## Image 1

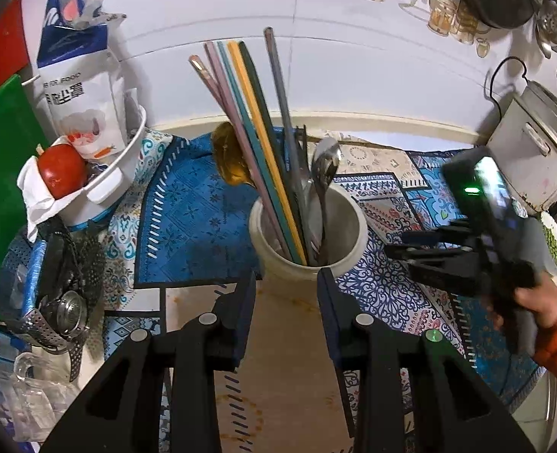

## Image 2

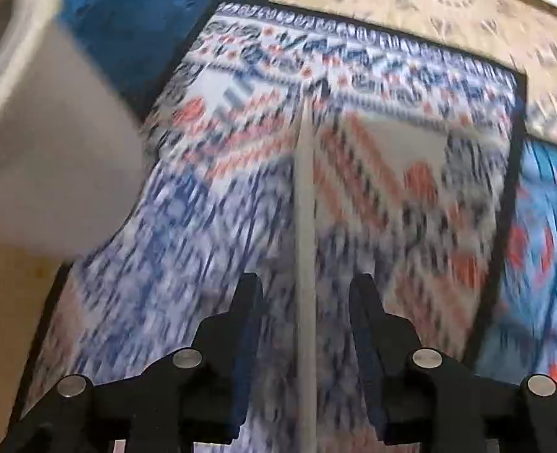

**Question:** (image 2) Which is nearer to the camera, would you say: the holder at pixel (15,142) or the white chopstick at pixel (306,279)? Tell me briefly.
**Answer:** It looks like the holder is nearer.

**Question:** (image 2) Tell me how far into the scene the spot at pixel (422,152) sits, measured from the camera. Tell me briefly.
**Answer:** I'd say 15.1 centimetres.

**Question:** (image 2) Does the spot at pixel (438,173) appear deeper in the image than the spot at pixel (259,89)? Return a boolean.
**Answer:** false

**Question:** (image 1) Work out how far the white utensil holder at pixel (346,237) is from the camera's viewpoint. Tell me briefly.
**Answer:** Around 19.4 centimetres.

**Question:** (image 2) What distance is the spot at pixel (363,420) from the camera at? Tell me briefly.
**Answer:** I'd estimate 12.6 centimetres.

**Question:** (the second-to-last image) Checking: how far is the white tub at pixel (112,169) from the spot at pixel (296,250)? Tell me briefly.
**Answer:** I get 20.5 centimetres.

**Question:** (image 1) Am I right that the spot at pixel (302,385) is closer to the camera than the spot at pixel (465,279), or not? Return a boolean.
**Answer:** false

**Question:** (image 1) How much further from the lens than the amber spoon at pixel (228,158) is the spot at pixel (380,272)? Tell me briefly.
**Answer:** 10.3 centimetres behind.

